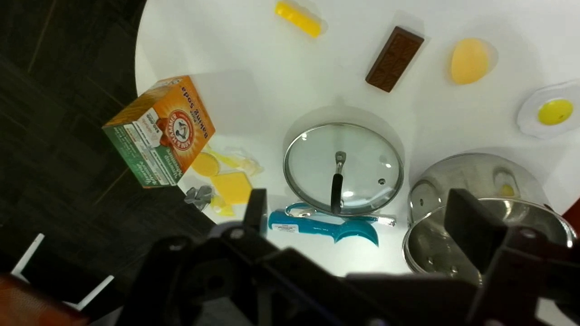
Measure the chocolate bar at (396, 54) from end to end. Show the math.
Real size ≈ 6.6 cm
Opposite edges: (378, 87), (410, 32)
Size in the image = √((410 - 378)² + (87 - 32)²) = 64 px
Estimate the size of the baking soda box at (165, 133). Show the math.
Real size ≈ 12.3 cm
Opposite edges: (126, 161), (204, 107)
Size in the image = √((204 - 126)² + (161 - 107)²) = 95 px
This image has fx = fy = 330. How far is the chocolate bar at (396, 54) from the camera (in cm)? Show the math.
Depth = focal length × real size / size in the image = 330 × 6.6 / 64 = 34.0 cm
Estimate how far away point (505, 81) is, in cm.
35.9
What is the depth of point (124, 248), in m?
2.177
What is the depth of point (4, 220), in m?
2.289
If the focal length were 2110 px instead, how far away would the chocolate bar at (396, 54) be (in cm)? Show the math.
Depth = focal length × real size / size in the image = 2110 × 6.6 / 64 = 217.6 cm
